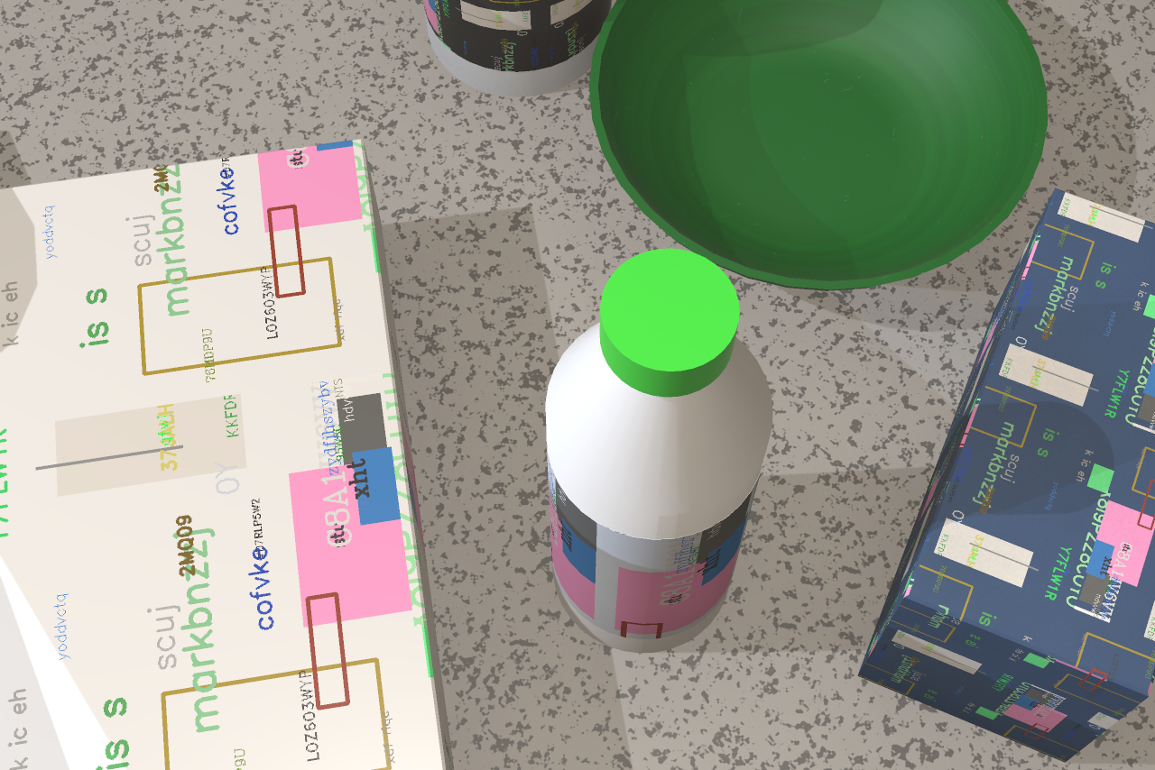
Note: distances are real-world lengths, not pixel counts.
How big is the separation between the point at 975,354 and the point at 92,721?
298 millimetres

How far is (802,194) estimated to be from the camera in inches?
21.90

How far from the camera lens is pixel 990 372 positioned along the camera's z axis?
0.444 m

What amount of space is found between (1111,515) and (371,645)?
0.656 feet

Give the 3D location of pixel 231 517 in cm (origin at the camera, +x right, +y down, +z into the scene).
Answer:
(-9.7, 3.7, 45.3)

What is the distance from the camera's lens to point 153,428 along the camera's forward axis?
465mm

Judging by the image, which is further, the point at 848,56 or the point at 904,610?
the point at 848,56

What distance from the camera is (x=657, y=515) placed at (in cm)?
38.4

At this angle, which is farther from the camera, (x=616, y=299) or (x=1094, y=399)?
(x=1094, y=399)

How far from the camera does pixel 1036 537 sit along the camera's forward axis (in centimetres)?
42.4

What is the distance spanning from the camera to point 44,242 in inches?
19.34

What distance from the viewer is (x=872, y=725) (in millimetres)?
482

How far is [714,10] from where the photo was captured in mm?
576

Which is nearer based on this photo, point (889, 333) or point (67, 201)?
point (67, 201)

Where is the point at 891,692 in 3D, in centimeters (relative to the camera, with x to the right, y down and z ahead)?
(9.4, 9.3, 48.6)

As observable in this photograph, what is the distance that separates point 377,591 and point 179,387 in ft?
0.285

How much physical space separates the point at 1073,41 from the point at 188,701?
38.6 cm
